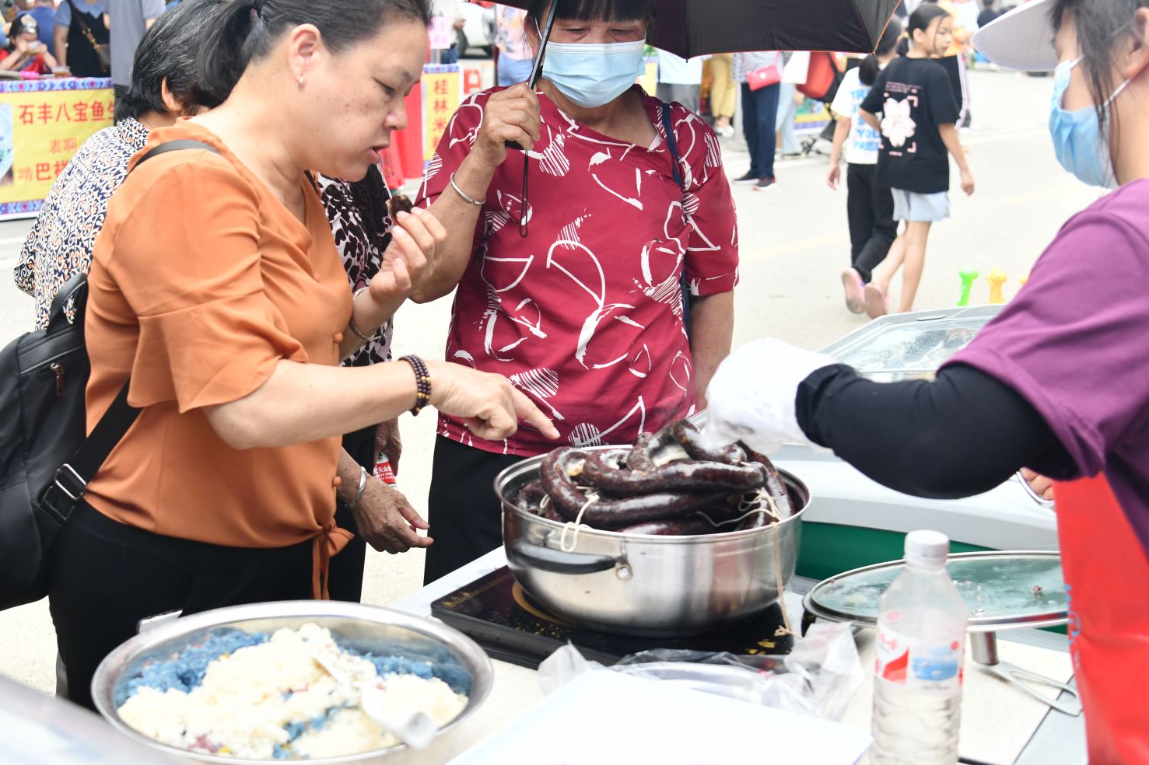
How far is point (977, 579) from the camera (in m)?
1.91
